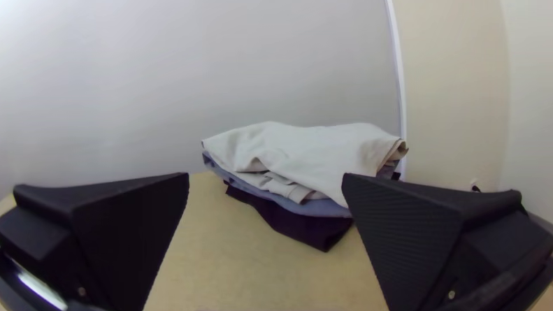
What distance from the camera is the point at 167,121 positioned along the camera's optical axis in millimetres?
586

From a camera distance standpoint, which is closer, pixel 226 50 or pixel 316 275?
pixel 316 275

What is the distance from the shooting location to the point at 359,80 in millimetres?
650

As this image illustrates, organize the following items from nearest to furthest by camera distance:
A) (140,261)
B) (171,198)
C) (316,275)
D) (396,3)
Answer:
(140,261) < (171,198) < (316,275) < (396,3)

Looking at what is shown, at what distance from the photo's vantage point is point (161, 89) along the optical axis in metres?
0.557

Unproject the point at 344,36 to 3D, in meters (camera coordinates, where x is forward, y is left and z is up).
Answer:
(0.601, -0.196, 0.330)

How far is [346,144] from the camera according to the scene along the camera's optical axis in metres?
0.297

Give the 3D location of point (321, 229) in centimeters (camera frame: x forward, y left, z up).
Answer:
(28.0, -5.4, -9.1)

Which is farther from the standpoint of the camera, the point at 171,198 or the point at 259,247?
the point at 259,247

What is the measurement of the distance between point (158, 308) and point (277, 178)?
23.0 centimetres

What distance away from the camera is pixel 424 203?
2.15 inches

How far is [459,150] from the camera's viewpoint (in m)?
0.578

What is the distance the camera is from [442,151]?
2.092ft

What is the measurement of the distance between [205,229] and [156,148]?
1.196 ft

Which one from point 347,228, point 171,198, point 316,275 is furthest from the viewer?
point 347,228

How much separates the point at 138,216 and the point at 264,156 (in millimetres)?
269

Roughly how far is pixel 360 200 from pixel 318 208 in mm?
212

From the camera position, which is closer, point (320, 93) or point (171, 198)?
point (171, 198)

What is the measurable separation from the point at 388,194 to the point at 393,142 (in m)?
0.244

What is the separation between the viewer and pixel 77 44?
0.458 metres

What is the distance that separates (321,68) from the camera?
2.028 ft

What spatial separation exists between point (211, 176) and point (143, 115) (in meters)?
0.260

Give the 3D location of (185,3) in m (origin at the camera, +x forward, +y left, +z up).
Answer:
(0.497, 0.237, 0.384)
